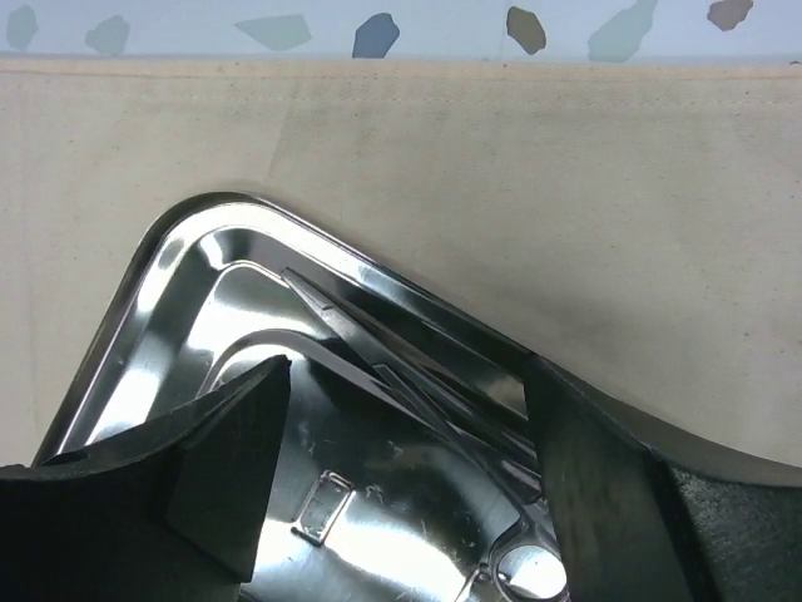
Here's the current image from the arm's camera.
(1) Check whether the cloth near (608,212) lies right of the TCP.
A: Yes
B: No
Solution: A
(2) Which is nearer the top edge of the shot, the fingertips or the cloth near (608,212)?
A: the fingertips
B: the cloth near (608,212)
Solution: B
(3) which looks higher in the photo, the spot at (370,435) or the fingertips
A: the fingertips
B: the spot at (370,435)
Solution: A
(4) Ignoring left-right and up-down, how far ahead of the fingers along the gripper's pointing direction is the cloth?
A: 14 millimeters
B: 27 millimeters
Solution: B
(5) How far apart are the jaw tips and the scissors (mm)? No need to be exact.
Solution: 12 millimeters
